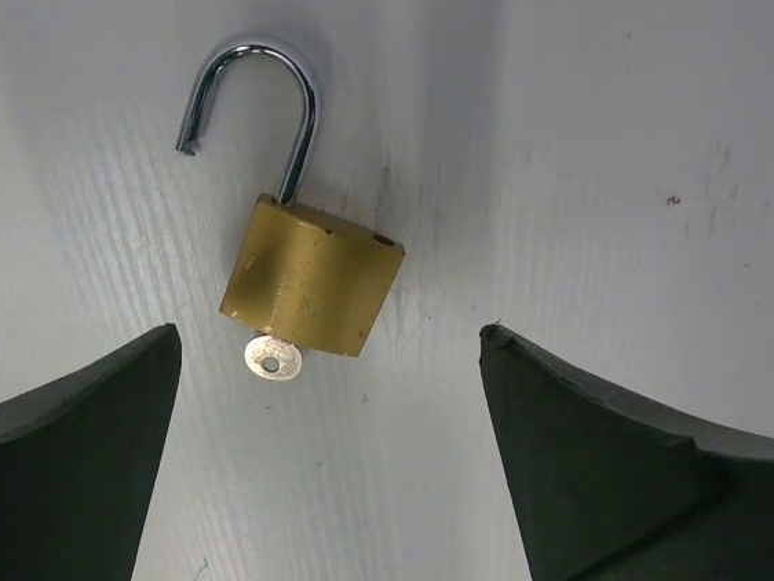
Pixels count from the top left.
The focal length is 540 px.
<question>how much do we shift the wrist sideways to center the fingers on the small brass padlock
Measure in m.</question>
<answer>left: 0.005</answer>
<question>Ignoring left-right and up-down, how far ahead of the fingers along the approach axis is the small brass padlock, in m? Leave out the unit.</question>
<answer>0.022</answer>
